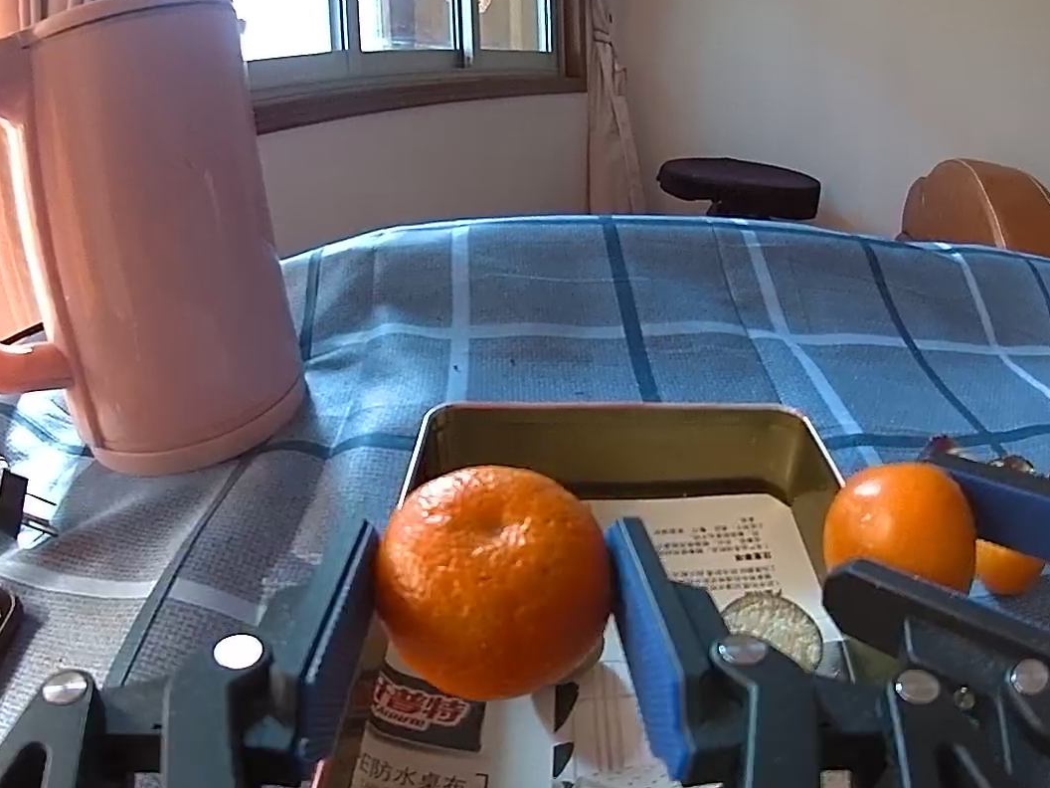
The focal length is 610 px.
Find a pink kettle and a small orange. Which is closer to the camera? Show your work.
Pink kettle: pixel (123, 104), depth: about 20.5 cm
Small orange: pixel (494, 580), depth: about 9.8 cm
Comparison: 9.8 < 20.5
Answer: small orange
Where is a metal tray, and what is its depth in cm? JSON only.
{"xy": [599, 451], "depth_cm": 24.0}
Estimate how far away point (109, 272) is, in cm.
23.2
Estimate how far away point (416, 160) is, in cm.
148.5
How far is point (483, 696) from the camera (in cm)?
9.9
